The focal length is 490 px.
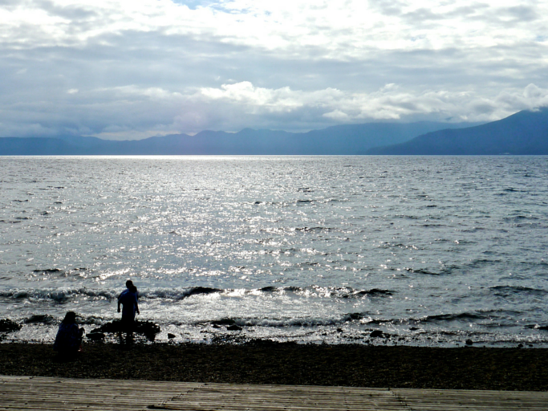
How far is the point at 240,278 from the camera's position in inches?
1088

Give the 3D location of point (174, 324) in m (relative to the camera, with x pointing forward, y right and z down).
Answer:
(19.86, -4.09, 4.90)

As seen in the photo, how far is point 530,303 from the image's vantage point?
74.3 ft

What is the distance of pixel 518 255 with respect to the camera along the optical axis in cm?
3287

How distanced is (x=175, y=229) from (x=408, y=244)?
21.1 metres

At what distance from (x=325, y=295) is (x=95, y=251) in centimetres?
1848

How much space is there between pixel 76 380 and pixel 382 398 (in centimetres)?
663

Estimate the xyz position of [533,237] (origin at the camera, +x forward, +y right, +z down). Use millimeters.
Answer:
(40128, 21043, 2586)

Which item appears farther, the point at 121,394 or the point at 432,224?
the point at 432,224

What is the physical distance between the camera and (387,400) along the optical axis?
9.79 meters

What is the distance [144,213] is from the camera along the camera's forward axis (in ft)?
189

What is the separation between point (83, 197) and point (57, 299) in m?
57.9

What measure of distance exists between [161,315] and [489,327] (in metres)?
13.5

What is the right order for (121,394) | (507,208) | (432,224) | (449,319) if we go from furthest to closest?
(507,208) → (432,224) → (449,319) → (121,394)

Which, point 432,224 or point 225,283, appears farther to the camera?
point 432,224

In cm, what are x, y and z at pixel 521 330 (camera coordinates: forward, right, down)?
(1921, 961, 486)

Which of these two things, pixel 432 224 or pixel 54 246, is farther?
pixel 432 224

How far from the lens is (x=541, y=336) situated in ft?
60.8

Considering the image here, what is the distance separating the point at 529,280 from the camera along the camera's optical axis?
2648 centimetres

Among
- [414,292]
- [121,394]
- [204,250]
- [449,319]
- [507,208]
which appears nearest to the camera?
[121,394]

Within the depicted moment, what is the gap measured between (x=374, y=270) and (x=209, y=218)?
2786 cm

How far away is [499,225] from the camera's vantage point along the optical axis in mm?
46796

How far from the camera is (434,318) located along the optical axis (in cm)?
2071
